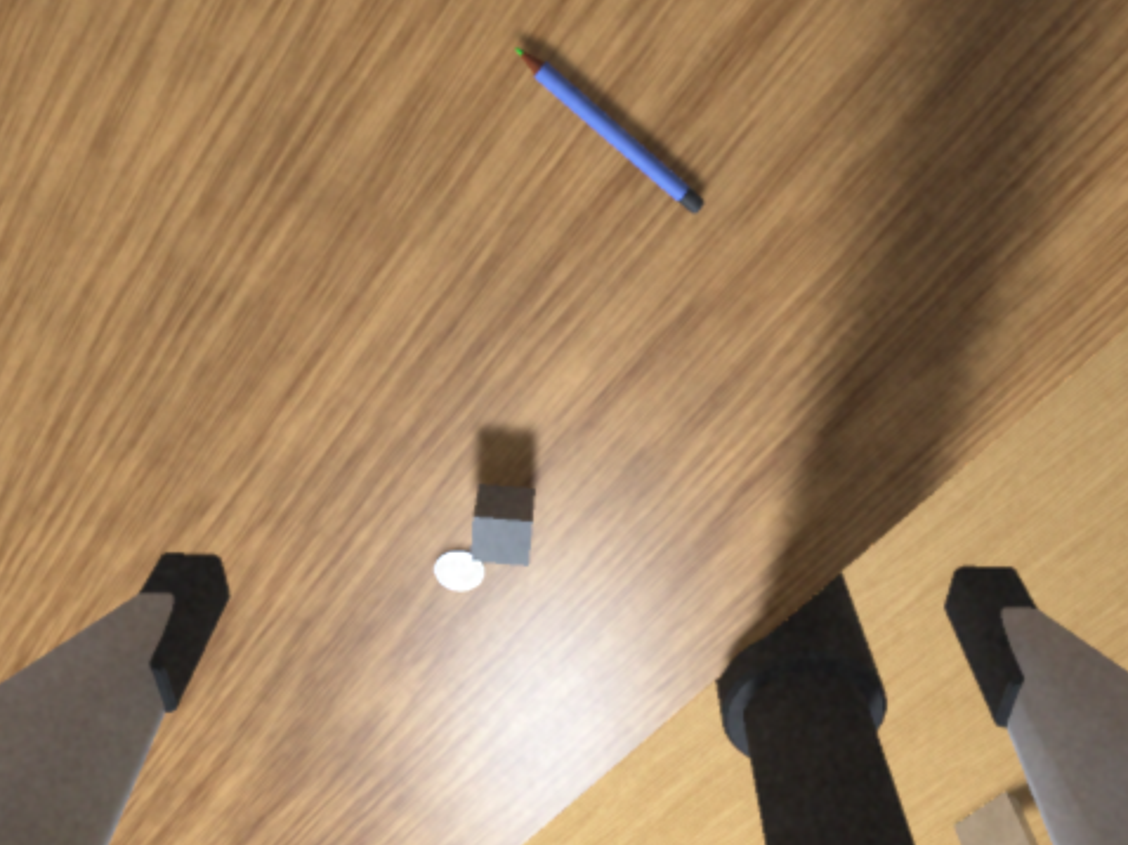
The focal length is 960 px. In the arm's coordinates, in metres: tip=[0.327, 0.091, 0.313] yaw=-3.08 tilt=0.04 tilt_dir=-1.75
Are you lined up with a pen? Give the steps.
Pen: pixel (612, 133)
Going straight down, the gripper lands at: (587, 124)
Error right in the picture ≈ 0.010 m
Error up in the picture ≈ -0.002 m
Picture right, in the arm's axes = (cos(yaw), sin(yaw)) = (cos(-3.08), sin(-3.08)) = (-0.998, -0.062)
Picture up, in the arm's axes = (-sin(yaw), cos(yaw)) = (0.062, -0.998)
Move = error right × picture right + error up × picture up = 0.010 × (-0.998, -0.062) + (-0.002) × (0.062, -0.998) = (-0.010, 0.001) m
New position = tip + move = (0.327, 0.091) + (-0.010, 0.001) = (0.317, 0.092) m
Distance to move = √((-0.010)² + 0.001²) = 0.010 m
Lined up (within 0.02 m)? 0.010 < 0.02, so yes
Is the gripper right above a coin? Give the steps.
Coin: pixel (458, 570)
Going straight down, the gripper lands at: (587, 124)
Error right in the picture ≈ -0.064 m
Error up in the picture ≈ -0.221 m
Picture right, in the arm's axes = (cos(yaw), sin(yaw)) = (cos(-3.08), sin(-3.08)) = (-0.998, -0.062)
Picture up, in the arm's axes = (-sin(yaw), cos(yaw)) = (0.062, -0.998)
Move = error right × picture right + error up × picture up = -0.064 × (-0.998, -0.062) + (-0.221) × (0.062, -0.998) = (0.050, 0.225) m
New position = tip + move = (0.327, 0.091) + (0.050, 0.225) = (0.377, 0.316) m
Distance to move = √(0.050² + 0.225²) = 0.230 m
Lined up (within 0.02 m)? 0.230 ≥ 0.02, so no
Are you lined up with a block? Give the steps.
Block: pixel (503, 525)
Going straight down, the gripper lands at: (587, 124)
Error right in the picture ≈ -0.037 m
Error up in the picture ≈ -0.174 m
Picture right, in the arm's axes = (cos(yaw), sin(yaw)) = (cos(-3.08), sin(-3.08)) = (-0.998, -0.062)
Picture up, in the arm's axes = (-sin(yaw), cos(yaw)) = (0.062, -0.998)
Move = error right × picture right + error up × picture up = -0.037 × (-0.998, -0.062) + (-0.174) × (0.062, -0.998) = (0.026, 0.176) m
New position = tip + move = (0.327, 0.091) + (0.026, 0.176) = (0.353, 0.267) m
Distance to move = √(0.026² + 0.176²) = 0.178 m
Lined up (within 0.02 m)? 0.178 ≥ 0.02, so no
